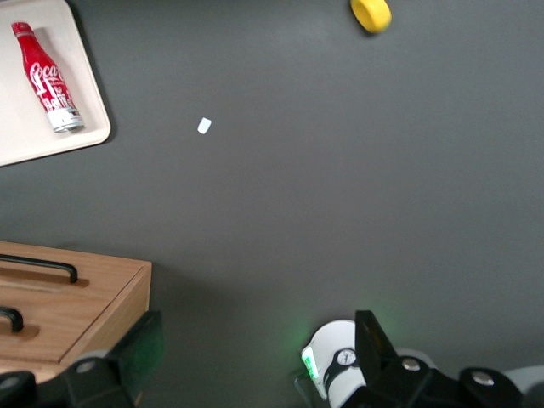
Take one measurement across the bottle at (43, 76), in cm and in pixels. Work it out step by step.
Actual size ≈ 5.2 cm
Opposite edges: (31, 83), (58, 69)
Size in the image = √((58 − 31)² + (83 − 69)²) = 30 px
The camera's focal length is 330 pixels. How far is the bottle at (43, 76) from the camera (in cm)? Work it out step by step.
Distance = focal length × actual size ÷ size in the image = 330 × 5.2 ÷ 30 = 57.2 cm
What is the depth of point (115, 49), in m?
0.61
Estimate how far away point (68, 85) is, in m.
0.62
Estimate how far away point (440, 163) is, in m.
0.71
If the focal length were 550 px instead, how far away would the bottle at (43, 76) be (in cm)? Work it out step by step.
Distance = focal length × actual size ÷ size in the image = 550 × 5.2 ÷ 30 = 95.3 cm
